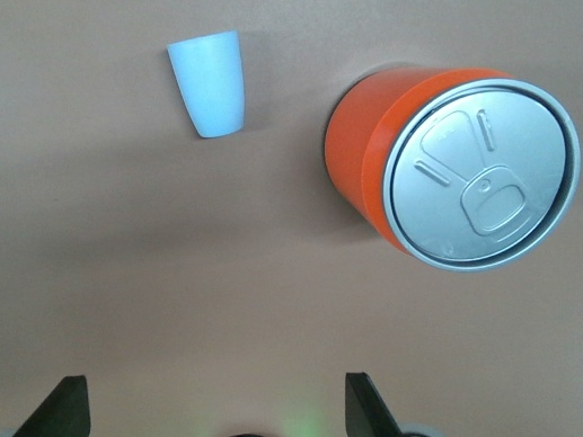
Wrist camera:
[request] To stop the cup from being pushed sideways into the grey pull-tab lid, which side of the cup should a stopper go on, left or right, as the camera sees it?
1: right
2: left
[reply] 1
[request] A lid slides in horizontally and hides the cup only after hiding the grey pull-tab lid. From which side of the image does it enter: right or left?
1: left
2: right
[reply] 2
